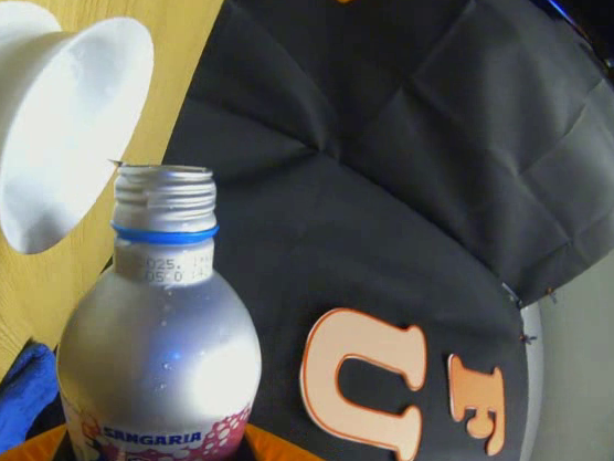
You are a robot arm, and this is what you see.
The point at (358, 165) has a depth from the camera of 761 millimeters.
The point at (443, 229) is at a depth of 894 millimeters.
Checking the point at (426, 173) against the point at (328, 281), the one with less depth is the point at (328, 281).
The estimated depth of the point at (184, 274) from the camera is 80 millimeters.
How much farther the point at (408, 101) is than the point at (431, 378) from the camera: 92 millimeters.
